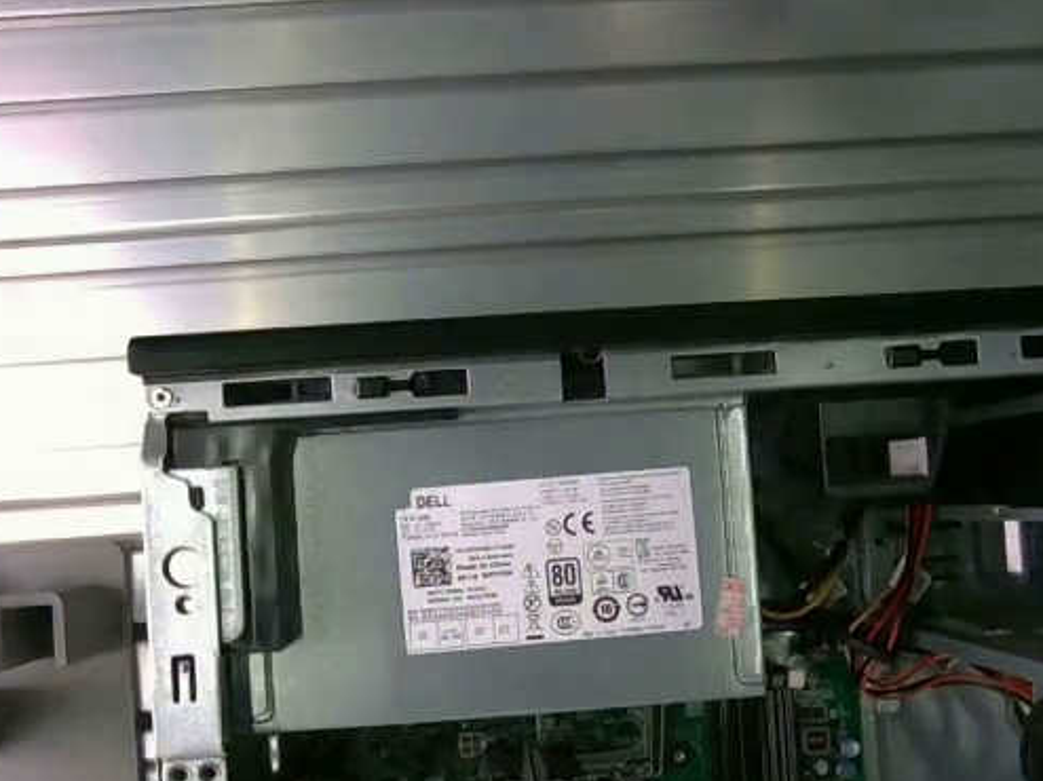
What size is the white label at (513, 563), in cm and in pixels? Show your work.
Real size: about 7.7 cm
Opposite edges: (399, 573), (696, 549)
Size in pixels = sqrt((696 - 399)^2 + (573 - 549)^2) = 298 px
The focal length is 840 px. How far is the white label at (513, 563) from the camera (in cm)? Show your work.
Distance from the camera = focal length * real size / size in pixels = 840 * 7.7 / 298 = 21.7 cm
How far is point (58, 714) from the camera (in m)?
0.356
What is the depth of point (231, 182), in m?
0.373
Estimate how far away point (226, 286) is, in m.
0.372
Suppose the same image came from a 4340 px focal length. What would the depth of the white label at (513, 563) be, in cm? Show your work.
Distance from the camera = focal length * real size / size in pixels = 4340 * 7.7 / 298 = 112.1 cm
